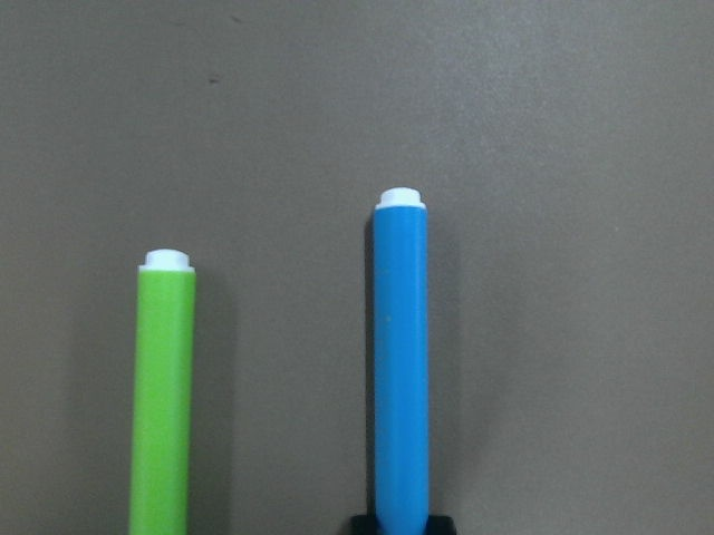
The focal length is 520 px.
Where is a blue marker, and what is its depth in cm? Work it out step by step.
Position in the image: (399, 214)
Edge pixels: (375, 361), (427, 361)
Size in pixels = 427 − 375 = 52 px
True size ≈ 1.5 cm
Depth = focal length × true size / size in pixels = 520 × 1.5 / 52 = 15.0 cm
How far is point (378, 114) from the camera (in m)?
0.164
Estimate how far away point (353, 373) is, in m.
0.158
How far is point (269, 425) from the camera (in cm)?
15.6
